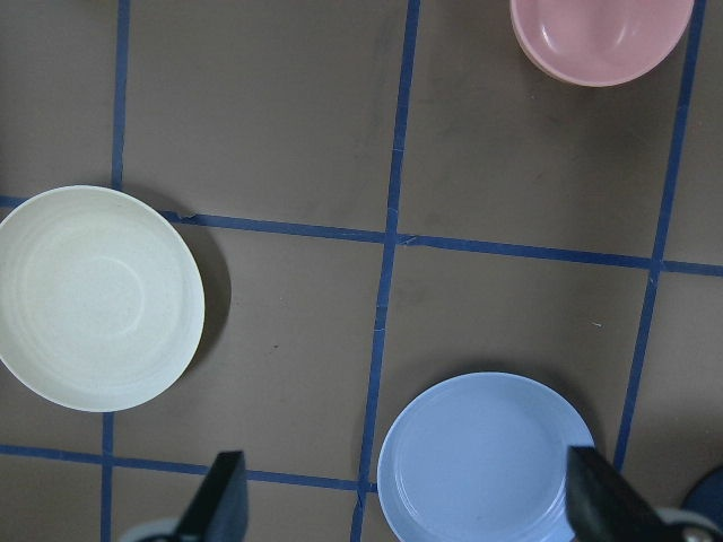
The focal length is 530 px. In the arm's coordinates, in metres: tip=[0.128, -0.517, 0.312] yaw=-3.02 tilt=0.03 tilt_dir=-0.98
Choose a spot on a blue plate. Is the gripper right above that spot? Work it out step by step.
Blue plate: pixel (472, 457)
Going straight down, the gripper lands at: (383, 305)
Offset right in the picture ≈ 0.081 m
Offset up in the picture ≈ -0.147 m
Picture right, in the arm's axes = (cos(yaw), sin(yaw)) = (cos(-3.02), sin(-3.02)) = (-0.993, -0.121)
Picture up, in the arm's axes = (-sin(yaw), cos(yaw)) = (0.121, -0.993)
Move = offset right · picture right + offset up · picture up = 0.081 · (-0.993, -0.121) + (-0.147) · (0.121, -0.993) = (-0.098, 0.136) m
New position = tip + move = (0.128, -0.517) + (-0.098, 0.136) = (0.030, -0.381) m
Distance to move = √((-0.098)² + 0.136²) = 0.168 m
Lined up (within 0.02 m)? 0.168 ≥ 0.02, so no
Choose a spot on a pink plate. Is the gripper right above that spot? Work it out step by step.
Pink plate: pixel (585, 42)
Going straight down, the gripper lands at: (383, 305)
Offset right in the picture ≈ 0.170 m
Offset up in the picture ≈ 0.221 m
Picture right, in the arm's axes = (cos(yaw), sin(yaw)) = (cos(-3.02), sin(-3.02)) = (-0.993, -0.121)
Picture up, in the arm's axes = (-sin(yaw), cos(yaw)) = (0.121, -0.993)
Move = offset right · picture right + offset up · picture up = 0.170 · (-0.993, -0.121) + 0.221 · (0.121, -0.993) = (-0.142, -0.240) m
New position = tip + move = (0.128, -0.517) + (-0.142, -0.240) = (-0.014, -0.757) m
Distance to move = √((-0.142)² + (-0.240)²) = 0.279 m
Lined up (within 0.02 m)? 0.279 ≥ 0.02, so no
